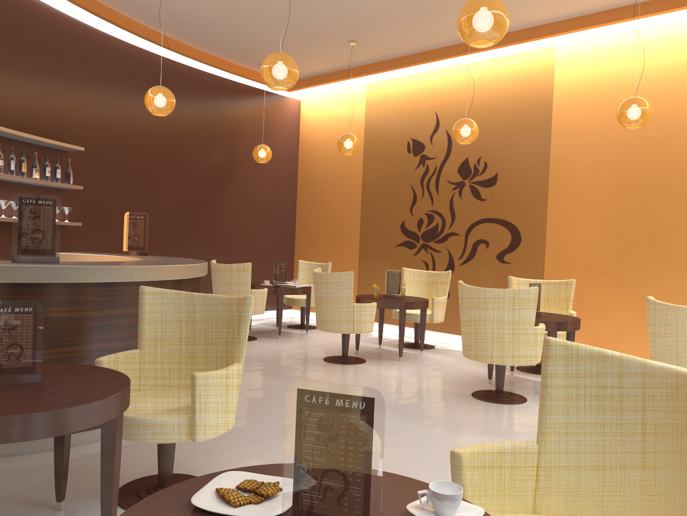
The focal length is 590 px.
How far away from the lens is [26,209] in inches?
140

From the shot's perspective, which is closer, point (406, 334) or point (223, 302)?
point (223, 302)

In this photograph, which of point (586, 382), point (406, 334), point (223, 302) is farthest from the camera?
point (406, 334)

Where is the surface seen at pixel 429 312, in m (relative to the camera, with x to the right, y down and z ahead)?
(1.11, 0.70, 7.66)

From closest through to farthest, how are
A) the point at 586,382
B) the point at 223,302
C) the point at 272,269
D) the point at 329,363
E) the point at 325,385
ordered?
1. the point at 325,385
2. the point at 586,382
3. the point at 223,302
4. the point at 329,363
5. the point at 272,269

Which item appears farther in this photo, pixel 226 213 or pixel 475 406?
pixel 226 213

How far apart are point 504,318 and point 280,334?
3820mm

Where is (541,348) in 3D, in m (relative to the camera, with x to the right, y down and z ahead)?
(1.70, 0.77, 5.10)

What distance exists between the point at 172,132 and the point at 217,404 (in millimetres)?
6484

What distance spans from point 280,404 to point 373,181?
5309mm

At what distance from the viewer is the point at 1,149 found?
586cm

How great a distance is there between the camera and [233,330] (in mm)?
3153

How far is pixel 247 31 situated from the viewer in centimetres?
773

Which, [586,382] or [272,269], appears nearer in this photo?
[586,382]

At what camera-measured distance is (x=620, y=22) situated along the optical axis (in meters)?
6.53

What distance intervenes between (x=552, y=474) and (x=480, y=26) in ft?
8.15

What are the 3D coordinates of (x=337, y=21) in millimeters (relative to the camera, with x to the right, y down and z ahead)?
(-69, -2878, 7242)

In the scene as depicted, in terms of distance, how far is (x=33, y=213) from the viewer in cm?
357

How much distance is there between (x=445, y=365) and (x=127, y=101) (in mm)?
5259

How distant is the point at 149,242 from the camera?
27.1 ft

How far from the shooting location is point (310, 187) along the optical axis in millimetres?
10341

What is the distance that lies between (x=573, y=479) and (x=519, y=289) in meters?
3.08

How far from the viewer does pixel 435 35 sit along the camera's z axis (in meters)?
7.58
